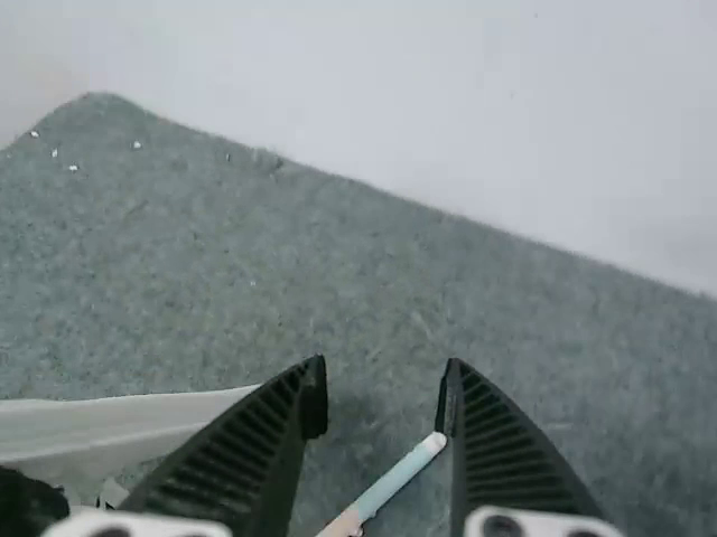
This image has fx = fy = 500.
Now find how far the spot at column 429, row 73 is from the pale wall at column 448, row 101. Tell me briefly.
Estimated: 2.5 centimeters.
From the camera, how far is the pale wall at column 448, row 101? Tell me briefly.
Maybe 38.7 centimeters.
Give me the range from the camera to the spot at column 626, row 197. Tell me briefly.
Depth: 37.6 centimeters.
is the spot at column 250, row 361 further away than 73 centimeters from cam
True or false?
False
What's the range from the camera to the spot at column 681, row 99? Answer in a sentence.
It's 31.3 centimeters away.
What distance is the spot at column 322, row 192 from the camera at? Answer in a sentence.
The depth is 50.8 centimeters.
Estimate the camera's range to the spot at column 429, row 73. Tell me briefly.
Maybe 37.7 centimeters.
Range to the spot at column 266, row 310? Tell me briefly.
Depth: 42.2 centimeters.
